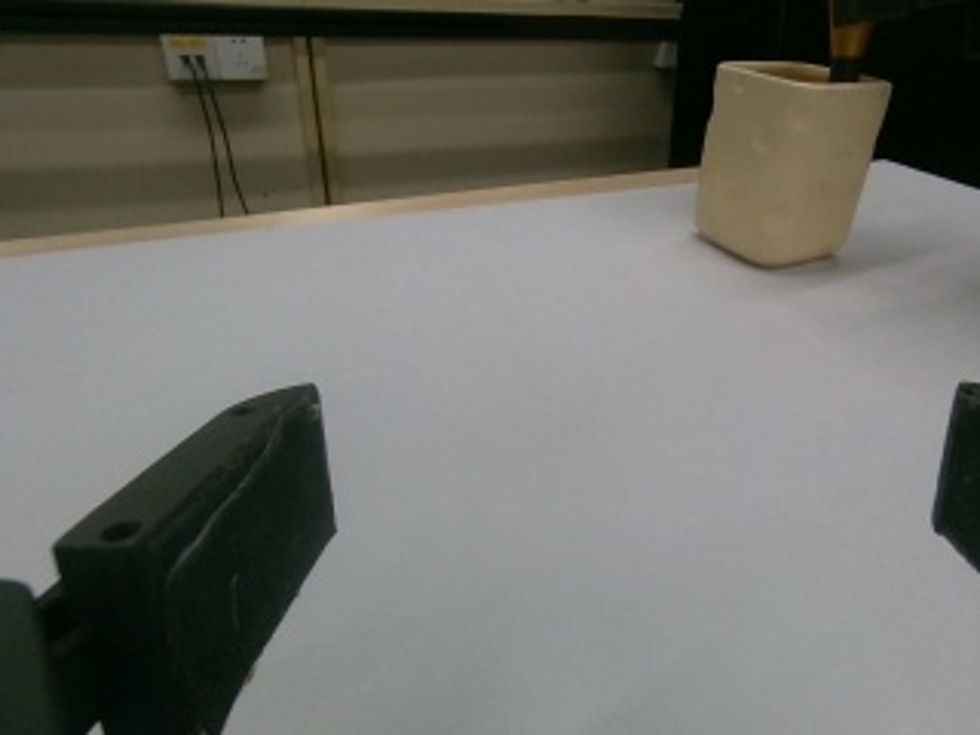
Question: Is the cream square ceramic cup narrow enough to fit in the gripper, which opens to 5.1 centimetres? Yes or no?
Answer: No

Question: Does the cream square ceramic cup need moving right or left to be centred horizontally in the frame?
Answer: Left

